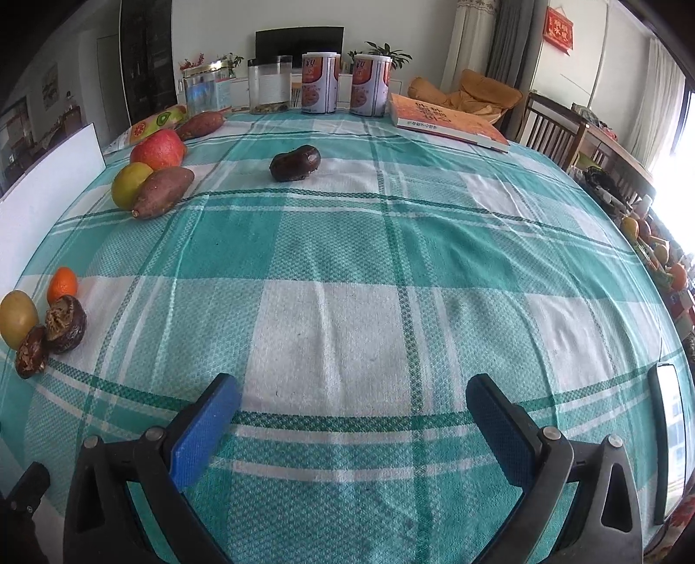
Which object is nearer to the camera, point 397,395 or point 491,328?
point 397,395

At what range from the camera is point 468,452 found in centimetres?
9.7

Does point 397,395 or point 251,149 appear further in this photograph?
point 251,149

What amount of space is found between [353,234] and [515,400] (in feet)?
0.470

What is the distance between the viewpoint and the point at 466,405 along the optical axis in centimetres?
10.3

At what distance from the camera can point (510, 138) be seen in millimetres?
1689

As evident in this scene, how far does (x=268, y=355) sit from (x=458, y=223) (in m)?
0.172

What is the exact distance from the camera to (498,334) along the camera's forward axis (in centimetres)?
13.7

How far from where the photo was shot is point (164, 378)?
10.4 centimetres

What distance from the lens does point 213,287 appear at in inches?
5.55

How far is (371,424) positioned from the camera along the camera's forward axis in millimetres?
104

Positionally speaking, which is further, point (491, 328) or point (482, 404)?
point (491, 328)

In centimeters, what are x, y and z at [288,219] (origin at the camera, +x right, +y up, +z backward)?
(-4.6, 5.7, -18.4)

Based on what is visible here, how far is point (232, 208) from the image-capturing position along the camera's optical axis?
18.9 centimetres

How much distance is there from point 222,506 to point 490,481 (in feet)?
0.379

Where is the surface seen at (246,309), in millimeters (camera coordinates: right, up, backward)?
(-56, -6, -134)

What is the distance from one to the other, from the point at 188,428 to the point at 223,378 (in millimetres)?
32

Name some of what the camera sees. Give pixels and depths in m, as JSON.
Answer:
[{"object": "checked-cloth bench", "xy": [348, 303], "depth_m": 0.142}]
